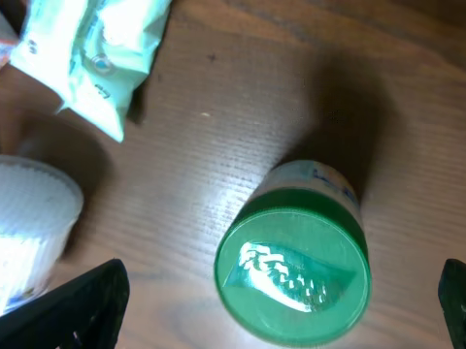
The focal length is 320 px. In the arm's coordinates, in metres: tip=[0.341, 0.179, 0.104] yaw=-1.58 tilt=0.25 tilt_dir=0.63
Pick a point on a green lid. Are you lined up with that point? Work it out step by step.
Green lid: at (292, 272)
Going straight down, the gripper lands at: (290, 247)
Error right in the image ≈ 0.001 m
Error up in the image ≈ -0.011 m
Image right, in the arm's axes = (cos(yaw), sin(yaw)) = (cos(-1.58), sin(-1.58)) = (-0.009, -1.000)
Image up, in the arm's axes = (-sin(yaw), cos(yaw)) = (1.000, -0.009)
Move = error right · image right + error up · image up = 0.001 · (-0.009, -1.000) + (-0.011) · (1.000, -0.009) = (-0.011, -0.001) m
Goal = tip + move = (0.341, 0.179) + (-0.011, -0.001) = (0.330, 0.178) m
Length of the move = √((-0.011)² + (-0.001)²) = 0.011 m
Lined up (within 0.02 m)? 0.011 < 0.02, so yes
